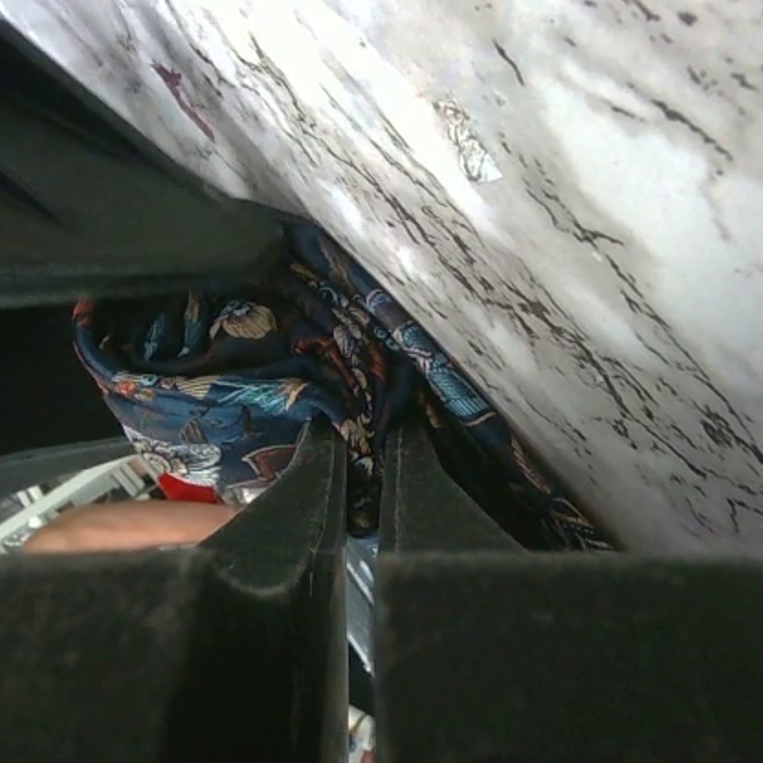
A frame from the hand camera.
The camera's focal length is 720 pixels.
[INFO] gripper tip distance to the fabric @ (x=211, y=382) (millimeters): 35
